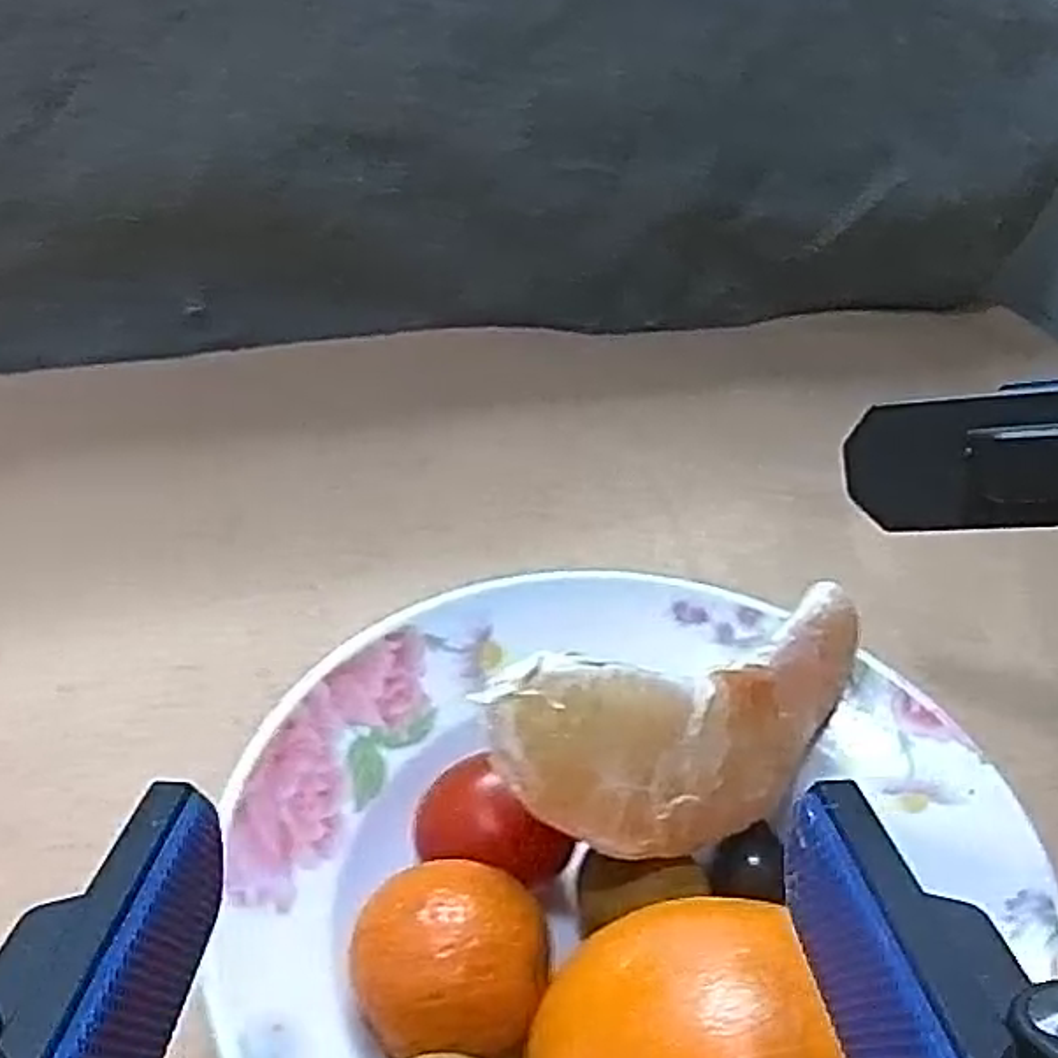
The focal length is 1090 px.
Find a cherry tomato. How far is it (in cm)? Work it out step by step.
Location: (484, 821)
Endpoints: (430, 787), (541, 894)
Size in pixels = sqrt((541 - 430)^2 + (894 - 787)^2) = 154 px
Actual size ≈ 3.1 cm
Depth = focal length * actual size / size in pixels = 1090 * 3.1 / 154 = 21.9 cm
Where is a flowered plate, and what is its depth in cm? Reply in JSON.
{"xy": [246, 1041], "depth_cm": 16.3}
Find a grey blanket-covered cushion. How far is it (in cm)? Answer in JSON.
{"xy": [176, 57], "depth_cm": 27.3}
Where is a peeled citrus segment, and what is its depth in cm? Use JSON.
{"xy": [668, 724], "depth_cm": 19.6}
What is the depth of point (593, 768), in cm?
18.7
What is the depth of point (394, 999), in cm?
16.9
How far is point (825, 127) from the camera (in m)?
0.38
